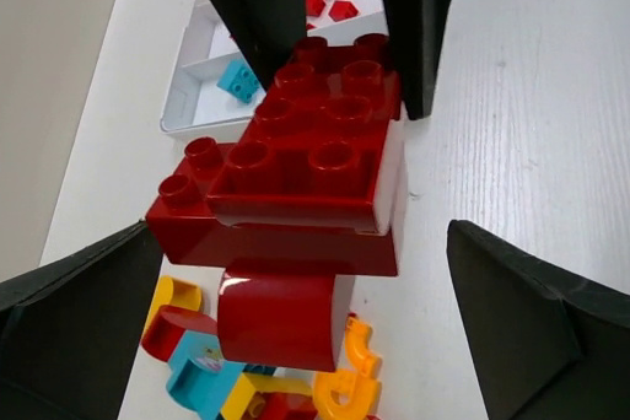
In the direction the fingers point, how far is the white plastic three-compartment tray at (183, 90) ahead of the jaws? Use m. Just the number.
0.325
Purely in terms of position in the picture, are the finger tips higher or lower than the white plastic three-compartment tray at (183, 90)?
lower
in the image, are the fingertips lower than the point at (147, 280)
no
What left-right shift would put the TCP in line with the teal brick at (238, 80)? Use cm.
7.2 to the left
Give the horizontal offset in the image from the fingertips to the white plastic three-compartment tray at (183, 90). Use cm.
14.2 to the left
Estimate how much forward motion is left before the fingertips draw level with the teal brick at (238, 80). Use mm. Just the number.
290
